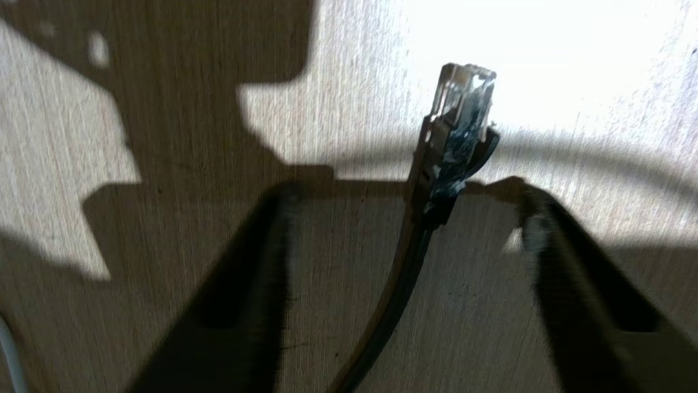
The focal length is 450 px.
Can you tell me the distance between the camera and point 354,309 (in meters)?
0.151

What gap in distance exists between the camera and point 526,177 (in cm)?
12.9

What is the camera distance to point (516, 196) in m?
0.132

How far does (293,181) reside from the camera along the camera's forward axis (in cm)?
13.2

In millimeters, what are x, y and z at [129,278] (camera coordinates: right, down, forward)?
(-73, 27, 150)

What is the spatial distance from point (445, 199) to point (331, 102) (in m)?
0.041

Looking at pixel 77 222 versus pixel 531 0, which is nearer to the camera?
pixel 531 0

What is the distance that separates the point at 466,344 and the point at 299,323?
6.0 cm

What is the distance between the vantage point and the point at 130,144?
131mm

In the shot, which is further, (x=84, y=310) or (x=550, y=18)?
(x=84, y=310)

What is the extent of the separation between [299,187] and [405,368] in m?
0.080

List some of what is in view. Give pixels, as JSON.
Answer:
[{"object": "ethernet cable", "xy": [412, 238]}]

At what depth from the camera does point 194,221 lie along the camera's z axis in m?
0.140

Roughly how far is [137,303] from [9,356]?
5.2 cm

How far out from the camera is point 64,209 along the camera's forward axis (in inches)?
5.54

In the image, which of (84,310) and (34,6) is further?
(84,310)

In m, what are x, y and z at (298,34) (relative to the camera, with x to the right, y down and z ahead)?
(-0.013, -0.041, 0.116)

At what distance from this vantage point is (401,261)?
0.142 m
